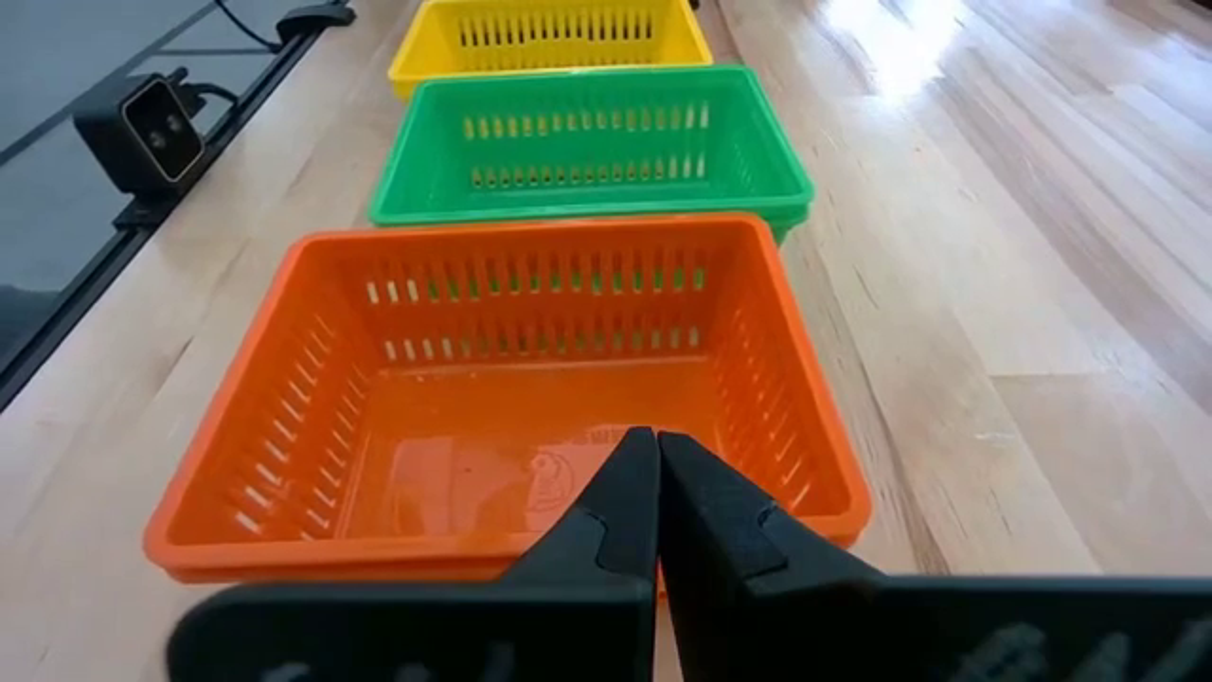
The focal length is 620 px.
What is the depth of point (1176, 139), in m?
0.359
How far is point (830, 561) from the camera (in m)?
0.063
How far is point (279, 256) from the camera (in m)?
0.298
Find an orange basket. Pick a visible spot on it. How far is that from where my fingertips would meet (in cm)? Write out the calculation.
Where the fingertips would meet: at (660, 452), depth ≈ 10.9 cm
Orange basket: at (512, 379), depth ≈ 23.8 cm
Forward = object depth − fingertip depth = 23.8 − 10.9 = 12.9 cm
Right of the fingertips ≈ -4.5 cm
Down from the fingertips ≈ -0.6 cm
Straight-line distance = √(forward² + right² + down²) = √(12.9² + (-4.5)² + (-0.6)²) = 13.7 cm
